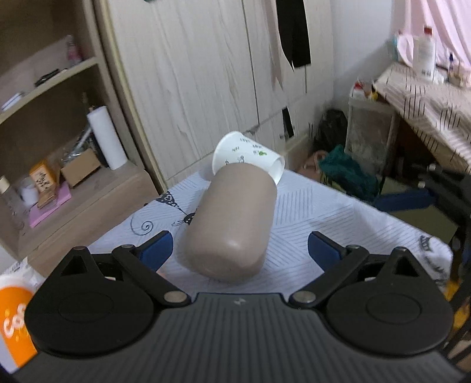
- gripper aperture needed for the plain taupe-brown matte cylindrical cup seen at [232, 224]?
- 2.8 inches
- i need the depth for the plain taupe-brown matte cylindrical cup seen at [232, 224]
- 7.0 inches
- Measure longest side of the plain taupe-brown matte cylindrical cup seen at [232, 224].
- 4.7 inches
